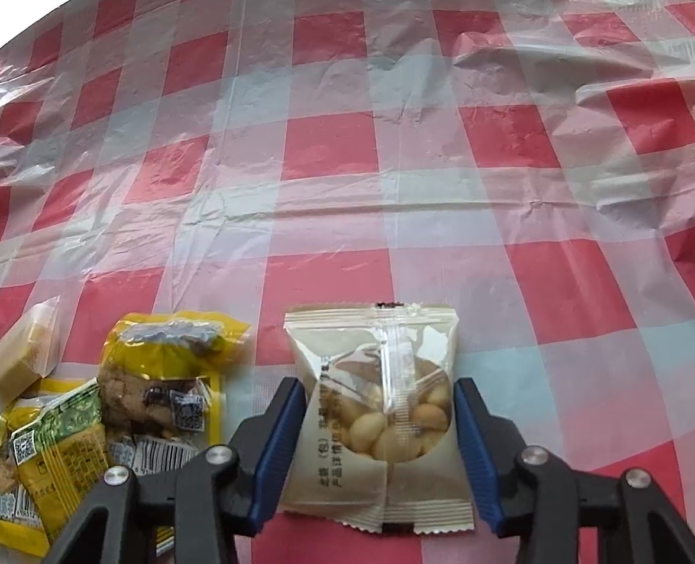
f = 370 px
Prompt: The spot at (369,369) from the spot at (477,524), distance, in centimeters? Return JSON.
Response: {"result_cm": 6.4}

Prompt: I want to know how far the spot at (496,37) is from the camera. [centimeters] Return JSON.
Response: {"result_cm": 21.8}

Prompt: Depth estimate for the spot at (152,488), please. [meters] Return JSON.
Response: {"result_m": 0.067}

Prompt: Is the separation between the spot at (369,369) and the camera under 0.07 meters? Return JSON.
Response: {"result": false}

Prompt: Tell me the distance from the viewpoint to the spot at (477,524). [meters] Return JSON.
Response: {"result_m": 0.094}

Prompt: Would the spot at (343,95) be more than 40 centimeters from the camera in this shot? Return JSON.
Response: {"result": false}

